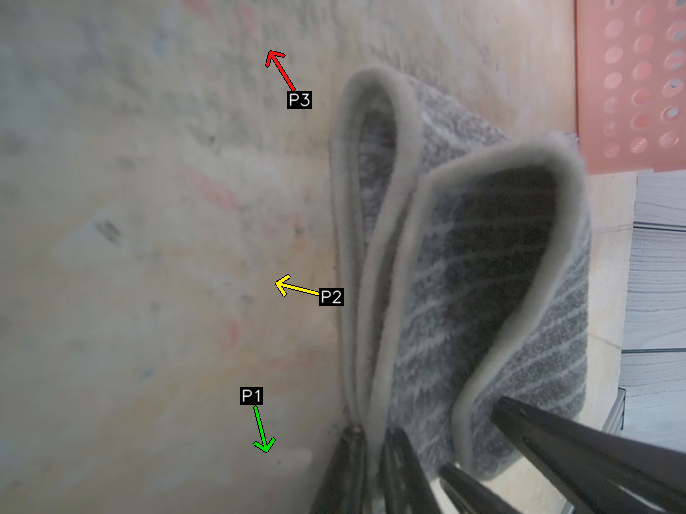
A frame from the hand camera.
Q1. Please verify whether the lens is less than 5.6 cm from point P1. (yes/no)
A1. no

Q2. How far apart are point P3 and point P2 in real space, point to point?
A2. about 5.1 cm

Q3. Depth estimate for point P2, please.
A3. about 7.3 cm

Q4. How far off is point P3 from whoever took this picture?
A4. about 6.9 cm

